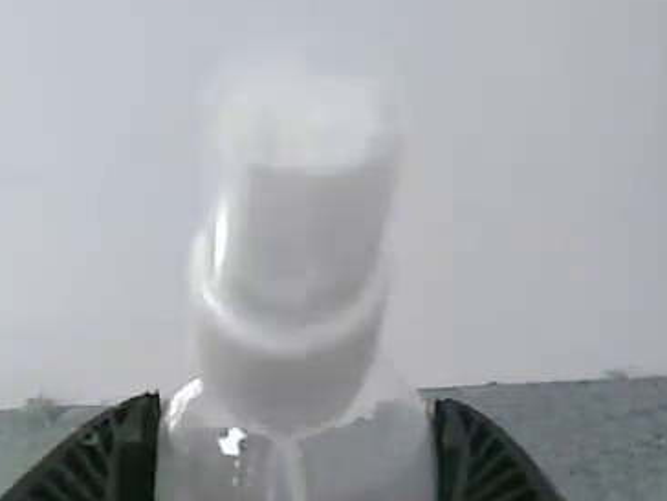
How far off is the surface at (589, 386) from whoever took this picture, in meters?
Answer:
~0.498 meters.
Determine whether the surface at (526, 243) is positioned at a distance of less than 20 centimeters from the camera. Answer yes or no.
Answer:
No.
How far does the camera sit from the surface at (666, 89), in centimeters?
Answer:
~43.3 centimeters.
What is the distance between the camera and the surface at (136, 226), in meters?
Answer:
~0.553 meters.
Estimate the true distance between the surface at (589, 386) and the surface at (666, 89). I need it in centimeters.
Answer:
~17.6 centimeters.
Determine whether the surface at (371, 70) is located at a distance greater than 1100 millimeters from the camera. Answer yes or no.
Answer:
No.
